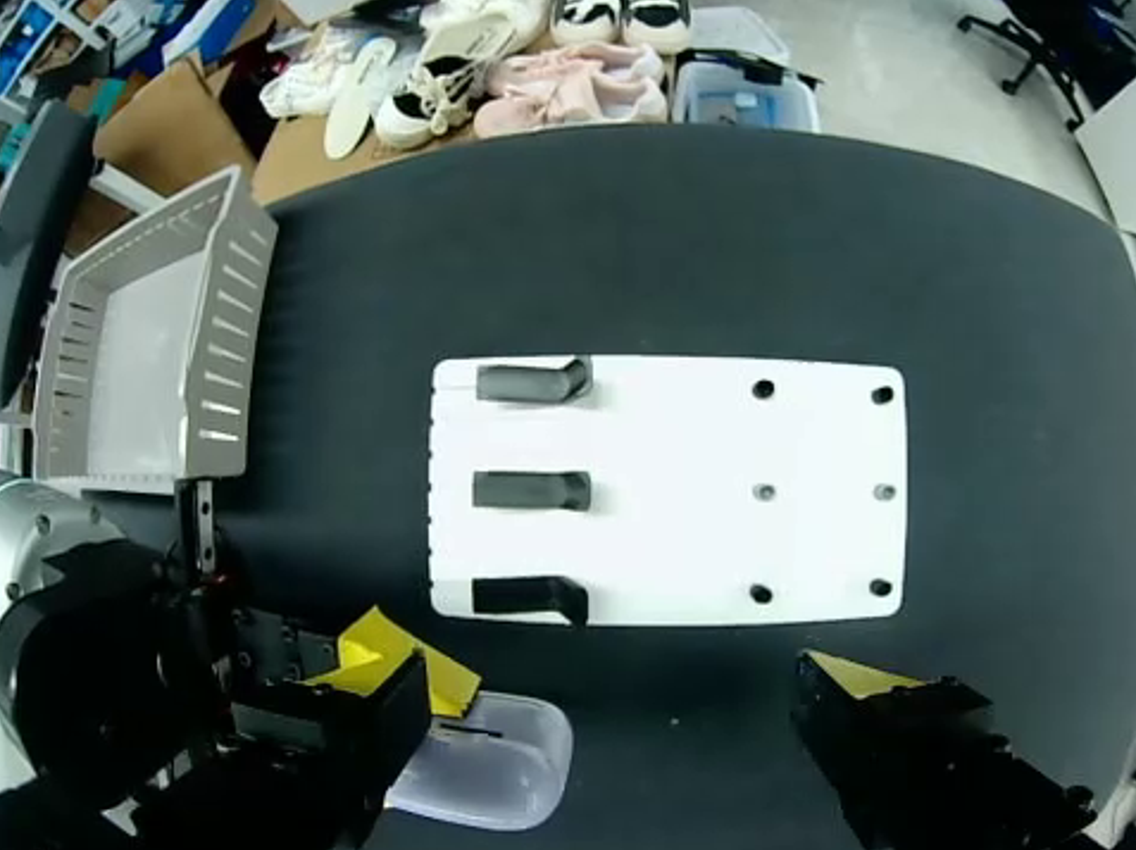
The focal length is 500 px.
teleop here, will the white board located at (x=732, y=489) fit between the pads at 0.3m open? Return a boolean.
Answer: True
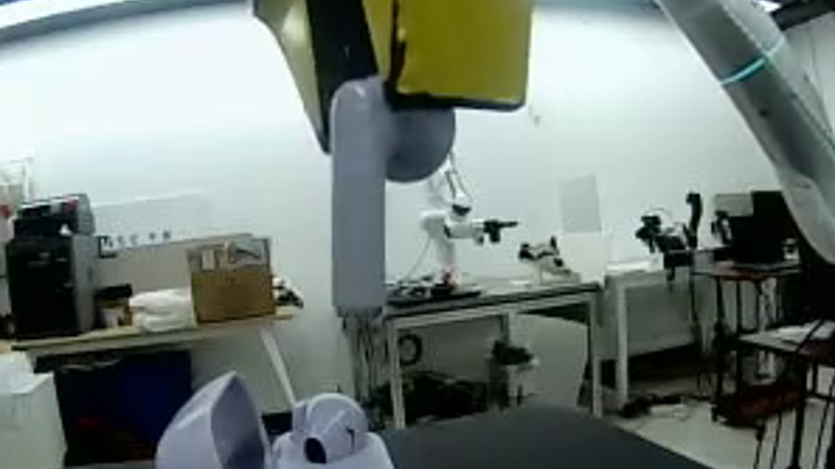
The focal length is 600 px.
teleop here, will the box located at (x=231, y=273) fit between the pads at 0.2m open? Return a boolean.
Answer: False
